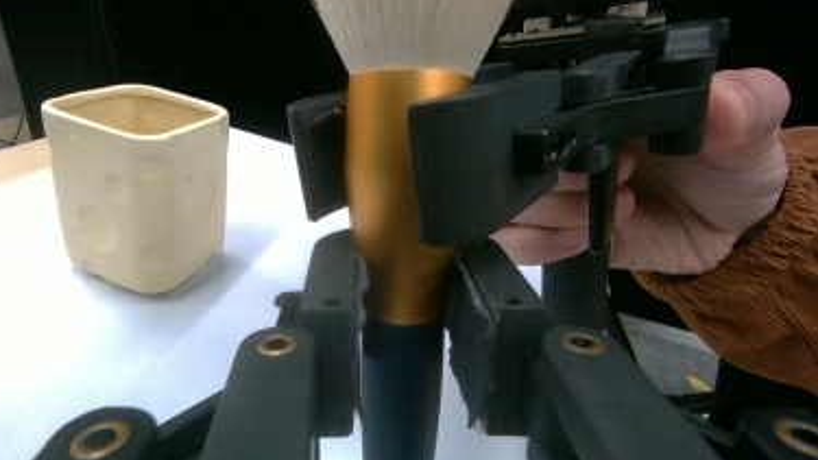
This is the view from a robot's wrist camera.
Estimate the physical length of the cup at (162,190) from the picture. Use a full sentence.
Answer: The span of the cup at (162,190) along its longest direction is 5.3in.
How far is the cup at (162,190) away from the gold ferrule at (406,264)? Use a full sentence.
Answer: Taking depth into account, the cup at (162,190) and the gold ferrule at (406,264) are 8.4in apart.
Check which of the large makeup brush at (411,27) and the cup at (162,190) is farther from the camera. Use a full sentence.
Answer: Of the two, the large makeup brush at (411,27) and the cup at (162,190), the farther is the cup.
